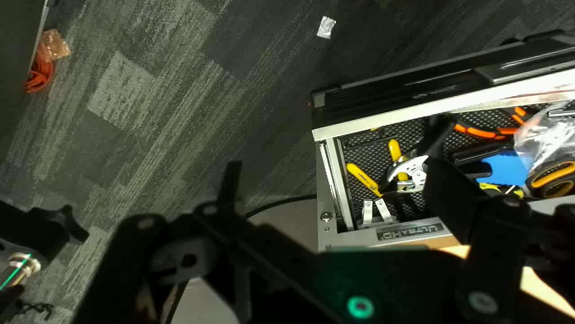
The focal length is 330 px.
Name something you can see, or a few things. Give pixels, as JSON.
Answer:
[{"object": "open drawer", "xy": [381, 120]}, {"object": "clear plastic bag", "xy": [543, 135]}]

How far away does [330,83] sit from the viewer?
3.922 feet
